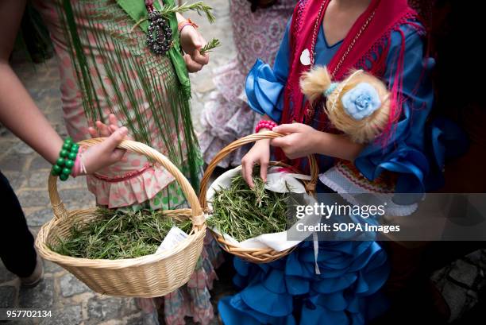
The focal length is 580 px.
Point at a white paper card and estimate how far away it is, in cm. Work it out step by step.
Location: (172, 239)
Edges: (156, 253), (182, 230)
Span in pixels = sqrt((182 - 156)^2 + (253 - 230)^2) = 35 px
Real span ≈ 7.7 cm
Depth = focal length * real span / span in pixels = 580 * 7.7 / 35 = 127.6 cm
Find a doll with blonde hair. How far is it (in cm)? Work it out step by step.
Location: (351, 102)
Edges: (303, 74), (387, 123)
Span in pixels = sqrt((387 - 303)^2 + (123 - 74)^2) = 97 px
Real span ≈ 20.7 cm
Depth = focal length * real span / span in pixels = 580 * 20.7 / 97 = 123.8 cm
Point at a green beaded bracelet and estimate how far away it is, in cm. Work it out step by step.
Location: (65, 160)
Edges: (59, 177), (71, 139)
Span in pixels = sqrt((71 - 59)^2 + (177 - 139)^2) = 40 px
Real span ≈ 8.5 cm
Depth = focal length * real span / span in pixels = 580 * 8.5 / 40 = 123.2 cm
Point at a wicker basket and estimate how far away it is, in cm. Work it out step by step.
Location: (128, 269)
Edges: (36, 241), (201, 247)
Span in pixels = sqrt((201 - 36)^2 + (247 - 241)^2) = 165 px
Real span ≈ 35.6 cm
Depth = focal length * real span / span in pixels = 580 * 35.6 / 165 = 125.1 cm
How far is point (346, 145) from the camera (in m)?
1.335
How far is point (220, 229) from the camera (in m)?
1.404
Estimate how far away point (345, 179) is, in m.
1.421
